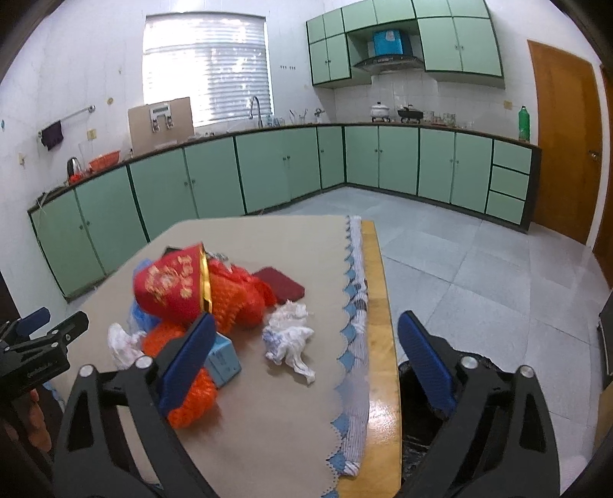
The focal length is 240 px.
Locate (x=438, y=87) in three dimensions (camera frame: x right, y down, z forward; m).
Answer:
(1.395, -1.761, 1.795)

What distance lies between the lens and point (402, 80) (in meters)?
2.04

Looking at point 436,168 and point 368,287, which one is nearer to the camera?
point 368,287

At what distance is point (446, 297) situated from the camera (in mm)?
950

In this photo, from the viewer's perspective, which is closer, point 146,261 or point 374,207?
point 146,261

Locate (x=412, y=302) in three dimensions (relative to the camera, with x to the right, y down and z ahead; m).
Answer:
(0.463, 0.231, 0.961)

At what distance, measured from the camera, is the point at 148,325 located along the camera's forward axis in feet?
0.72

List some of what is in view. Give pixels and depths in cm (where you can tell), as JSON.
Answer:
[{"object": "red paper bowl", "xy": [171, 285], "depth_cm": 19.6}, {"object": "crumpled white tissue", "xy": [289, 335], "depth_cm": 21.3}, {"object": "dark red pouch", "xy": [282, 287], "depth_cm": 31.6}, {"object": "black-lined bin", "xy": [416, 413]}]

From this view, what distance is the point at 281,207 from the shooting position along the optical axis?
2.21 metres

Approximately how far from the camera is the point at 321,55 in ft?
7.10

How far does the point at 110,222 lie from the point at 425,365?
1.81 m

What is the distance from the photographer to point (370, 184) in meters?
2.48

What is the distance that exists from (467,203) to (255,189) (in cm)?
190.2

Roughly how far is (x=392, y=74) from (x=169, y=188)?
2665 mm

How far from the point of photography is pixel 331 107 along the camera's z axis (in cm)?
280.0

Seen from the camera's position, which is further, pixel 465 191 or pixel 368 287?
pixel 465 191

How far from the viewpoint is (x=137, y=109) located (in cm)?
118.4

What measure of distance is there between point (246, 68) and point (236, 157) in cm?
121.8
